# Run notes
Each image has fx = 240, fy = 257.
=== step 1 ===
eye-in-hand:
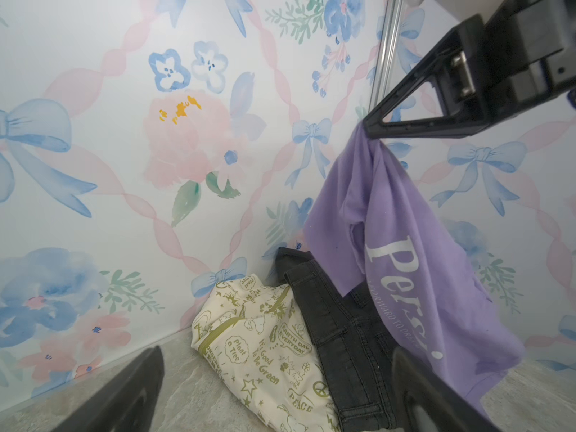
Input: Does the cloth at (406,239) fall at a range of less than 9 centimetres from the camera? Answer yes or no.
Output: No
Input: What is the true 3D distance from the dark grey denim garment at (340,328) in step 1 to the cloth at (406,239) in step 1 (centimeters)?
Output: 32.0 centimetres
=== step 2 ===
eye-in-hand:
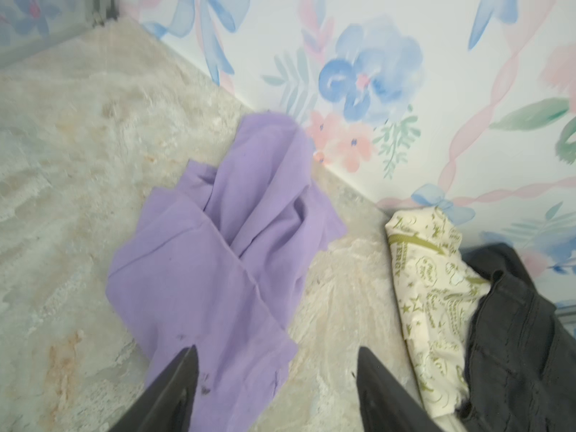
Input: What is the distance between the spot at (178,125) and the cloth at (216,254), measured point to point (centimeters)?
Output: 20.5 centimetres
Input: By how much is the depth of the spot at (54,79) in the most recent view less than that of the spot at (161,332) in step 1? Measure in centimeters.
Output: 22.7 centimetres
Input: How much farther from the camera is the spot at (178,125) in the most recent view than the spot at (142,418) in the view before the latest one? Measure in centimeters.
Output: 24.7 centimetres
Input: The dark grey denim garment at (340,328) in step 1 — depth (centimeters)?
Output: 45.7 centimetres
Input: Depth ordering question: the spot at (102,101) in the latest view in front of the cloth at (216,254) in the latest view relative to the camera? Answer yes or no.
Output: No
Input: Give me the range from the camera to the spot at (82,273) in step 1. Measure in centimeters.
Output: 36.7 centimetres
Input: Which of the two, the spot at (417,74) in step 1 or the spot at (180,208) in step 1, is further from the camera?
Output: The spot at (180,208) in step 1
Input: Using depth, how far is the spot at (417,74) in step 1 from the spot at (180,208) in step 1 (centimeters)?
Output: 41.0 centimetres
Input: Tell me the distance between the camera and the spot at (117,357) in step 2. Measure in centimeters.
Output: 18.6 centimetres
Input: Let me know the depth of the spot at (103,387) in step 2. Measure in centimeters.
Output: 17.3 centimetres
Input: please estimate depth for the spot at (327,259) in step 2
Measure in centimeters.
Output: 36.9 centimetres
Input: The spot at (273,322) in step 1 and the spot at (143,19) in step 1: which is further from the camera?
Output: The spot at (273,322) in step 1
